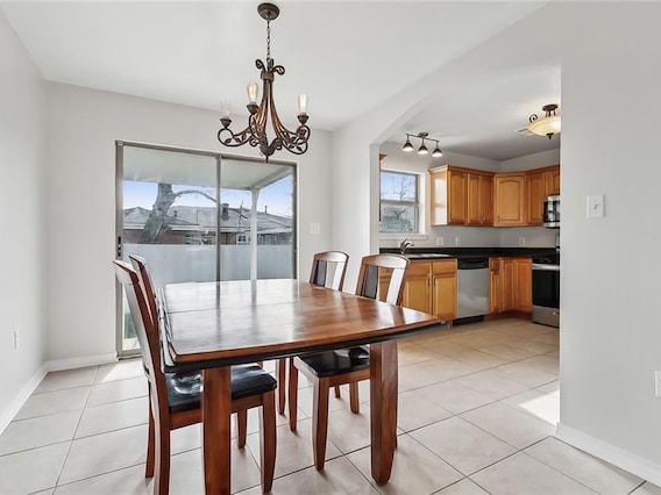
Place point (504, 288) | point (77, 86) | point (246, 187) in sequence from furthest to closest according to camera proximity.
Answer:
point (504, 288) > point (246, 187) > point (77, 86)

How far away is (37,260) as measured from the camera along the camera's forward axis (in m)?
2.73

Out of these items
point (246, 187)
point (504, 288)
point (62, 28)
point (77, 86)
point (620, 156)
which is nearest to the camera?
point (620, 156)

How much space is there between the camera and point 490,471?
1649mm

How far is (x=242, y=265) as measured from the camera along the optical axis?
386 cm

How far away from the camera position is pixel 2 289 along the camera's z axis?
210cm

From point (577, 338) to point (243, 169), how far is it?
329 centimetres

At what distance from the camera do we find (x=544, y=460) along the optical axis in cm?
172

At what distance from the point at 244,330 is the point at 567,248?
1744mm

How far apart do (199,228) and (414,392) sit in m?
2.55

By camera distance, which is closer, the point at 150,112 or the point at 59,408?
the point at 59,408

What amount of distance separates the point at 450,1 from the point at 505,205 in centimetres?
378

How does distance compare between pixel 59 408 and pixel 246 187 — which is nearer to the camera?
pixel 59 408

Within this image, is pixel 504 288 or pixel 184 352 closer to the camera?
pixel 184 352

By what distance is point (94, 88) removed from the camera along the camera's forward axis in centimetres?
310

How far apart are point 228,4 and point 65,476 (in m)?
2.56

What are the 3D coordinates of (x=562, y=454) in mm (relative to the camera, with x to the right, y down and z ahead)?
(1173, 1050, 1770)

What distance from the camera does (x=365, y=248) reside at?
359cm

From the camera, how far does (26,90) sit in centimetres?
247

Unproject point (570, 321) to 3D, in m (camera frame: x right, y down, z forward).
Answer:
(1.30, 0.40, 1.89)

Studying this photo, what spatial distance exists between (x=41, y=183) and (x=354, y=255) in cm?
281

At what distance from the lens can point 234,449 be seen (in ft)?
6.00

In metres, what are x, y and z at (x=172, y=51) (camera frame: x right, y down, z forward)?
(-1.12, -1.40, 2.51)
